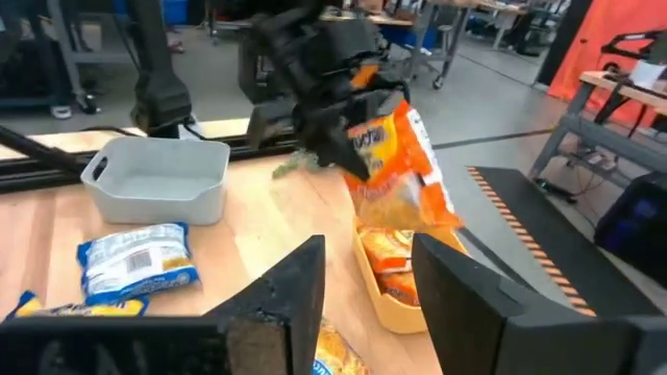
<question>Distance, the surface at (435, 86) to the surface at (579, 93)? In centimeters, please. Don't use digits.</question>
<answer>One hundred ninety centimetres.</answer>
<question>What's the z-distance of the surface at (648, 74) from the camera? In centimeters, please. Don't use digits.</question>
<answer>Two hundred five centimetres.</answer>
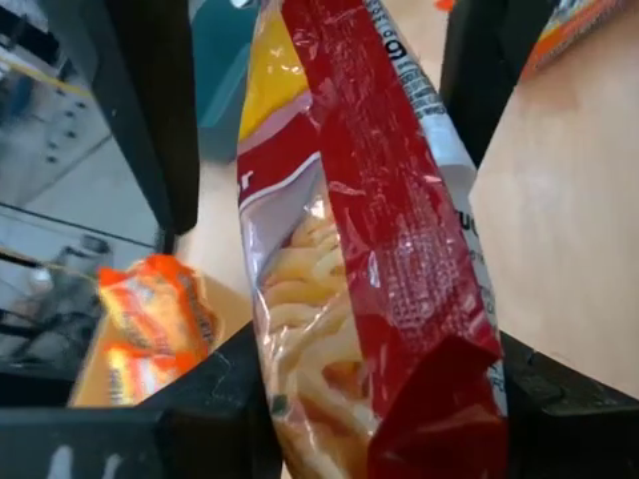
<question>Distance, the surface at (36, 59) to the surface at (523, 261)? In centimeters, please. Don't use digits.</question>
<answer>Five hundred twenty-two centimetres.</answer>
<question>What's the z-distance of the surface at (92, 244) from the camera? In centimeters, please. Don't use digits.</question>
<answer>Two hundred ninety centimetres.</answer>
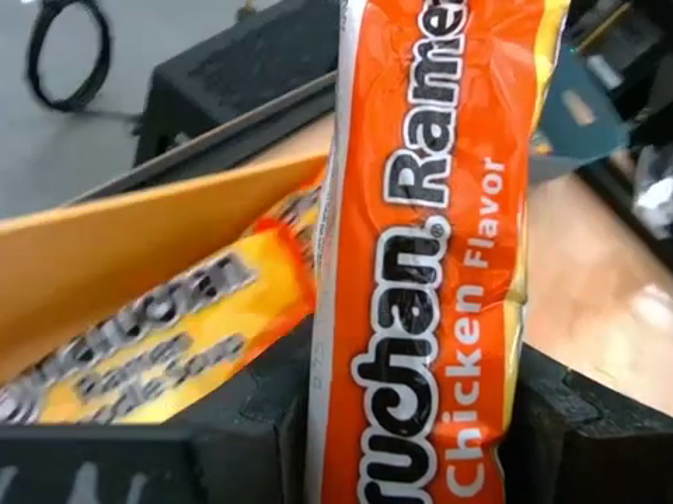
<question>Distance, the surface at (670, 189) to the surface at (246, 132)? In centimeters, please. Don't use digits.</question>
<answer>Fifty-three centimetres.</answer>
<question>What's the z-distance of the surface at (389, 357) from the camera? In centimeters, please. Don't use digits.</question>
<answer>Five centimetres.</answer>
